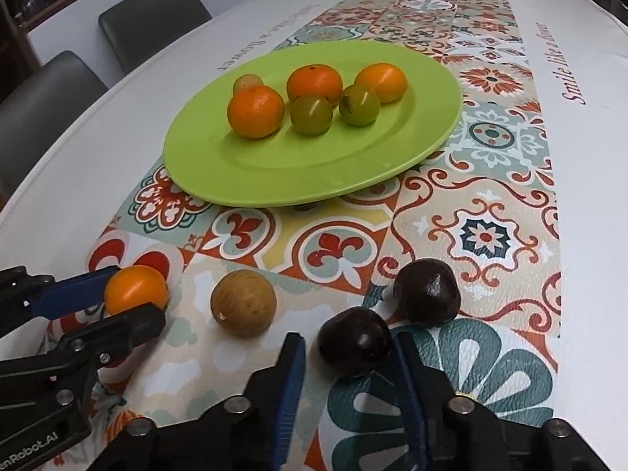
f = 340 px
For the tan fruit near <241, 299> to end up where the green plate near <287, 167> is, the camera-frame move is 0.2 inches right, 2.8 inches up and 2.7 inches forward.
The vertical direction in the picture that takes the dark purple fruit near <353, 341> to the green plate near <287, 167> is up.
In the image, the dark purple fruit near <353, 341> is, relative to the tan fruit near <241, 299>, on the right.
the depth move for the dark purple fruit near <353, 341> to reach the green plate near <287, 167>, relative to the camera, is farther
